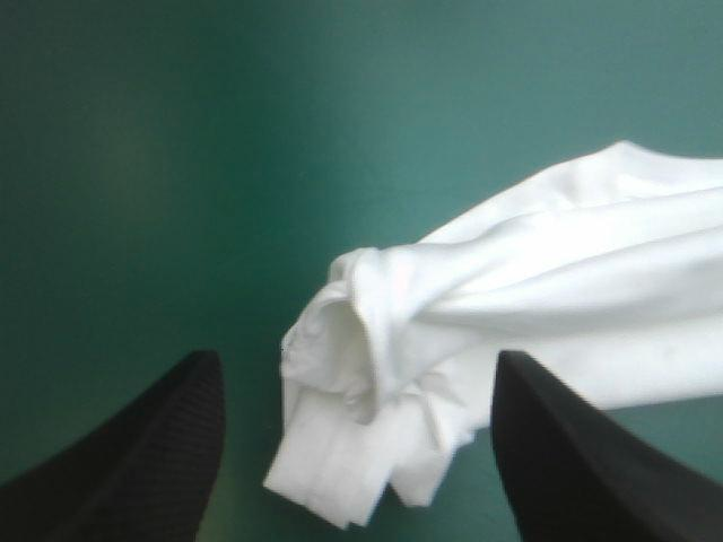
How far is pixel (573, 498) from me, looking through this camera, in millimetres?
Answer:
81 mm
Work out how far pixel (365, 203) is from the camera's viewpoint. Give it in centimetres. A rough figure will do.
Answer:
32 cm
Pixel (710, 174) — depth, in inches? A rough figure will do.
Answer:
12 in
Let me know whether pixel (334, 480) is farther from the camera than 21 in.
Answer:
no
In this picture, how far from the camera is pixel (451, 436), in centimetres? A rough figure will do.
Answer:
27 cm
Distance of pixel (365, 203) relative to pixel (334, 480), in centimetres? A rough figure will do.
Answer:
15 cm
